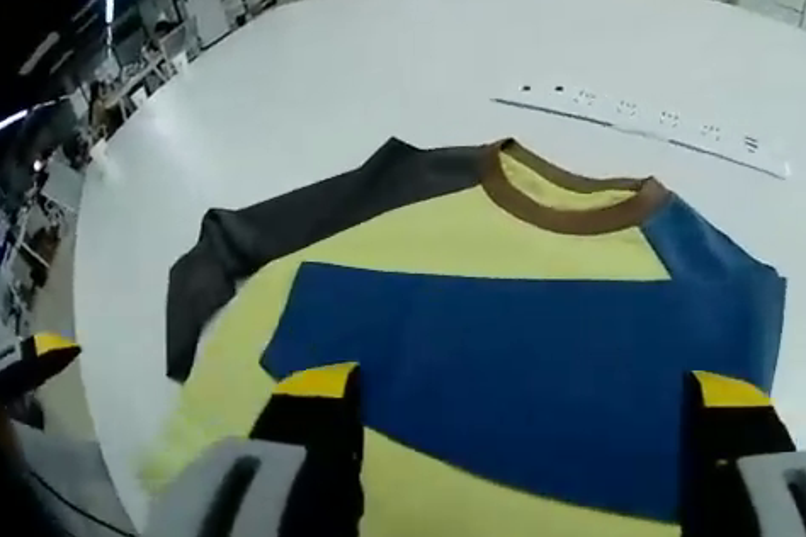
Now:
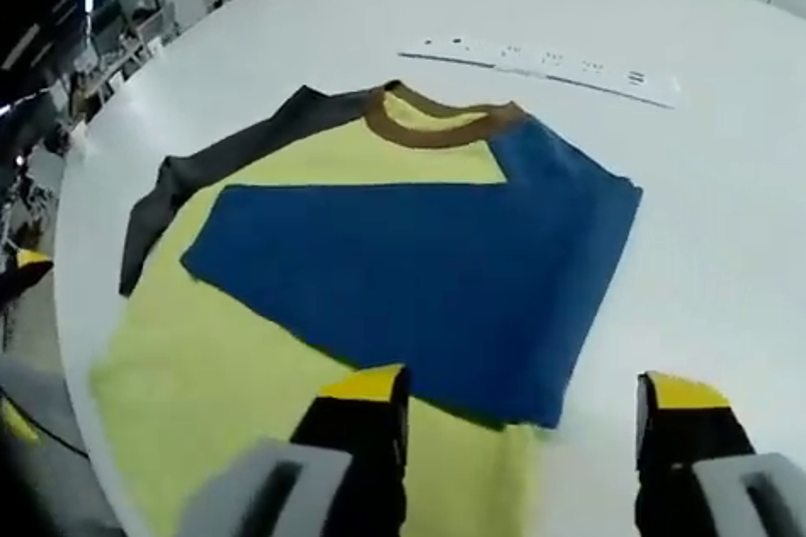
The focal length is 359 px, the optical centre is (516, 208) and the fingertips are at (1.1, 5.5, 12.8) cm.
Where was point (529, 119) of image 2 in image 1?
[674, 198]
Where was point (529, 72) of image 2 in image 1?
[648, 133]
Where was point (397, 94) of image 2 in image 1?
[515, 157]
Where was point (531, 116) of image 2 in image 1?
[673, 194]
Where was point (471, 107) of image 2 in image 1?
[610, 181]
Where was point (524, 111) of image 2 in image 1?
[665, 187]
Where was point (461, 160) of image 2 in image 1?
[613, 250]
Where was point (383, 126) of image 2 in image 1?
[508, 199]
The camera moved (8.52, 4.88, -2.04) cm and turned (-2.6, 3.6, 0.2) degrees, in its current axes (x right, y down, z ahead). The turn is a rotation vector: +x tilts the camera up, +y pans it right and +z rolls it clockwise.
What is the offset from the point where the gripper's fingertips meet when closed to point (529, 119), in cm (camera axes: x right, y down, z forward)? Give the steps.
Same point in image 1: (674, 198)
Lens distortion: too large to triangulate
Estimated depth ≈ 25.9 cm
Right of the camera = (x - centre x) * depth / focal length = (529 - 516) * 25.9 / 359 = 0.9 cm
Down from the camera = (y - centre y) * depth / focal length = (119 - 208) * 25.9 / 359 = -6.4 cm
Offset = (right, down, depth) - fingertips = (0.9, -6.4, 25.9) - (1.1, 5.5, 12.8) = (-0.2, -11.9, 13.1) cm
Between the fingers? no
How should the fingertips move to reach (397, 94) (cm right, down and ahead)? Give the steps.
Same point in image 1: (515, 157)
Lens distortion: too large to triangulate
Estimated depth ≈ 29.1 cm
Right of the camera ≈ -10.5 cm
Down from the camera ≈ -10.0 cm
Offset = (right, down, depth) - fingertips = (-10.5, -10.0, 29.1) - (1.1, 5.5, 12.8) = (-11.6, -15.5, 16.3) cm
Between the fingers? no
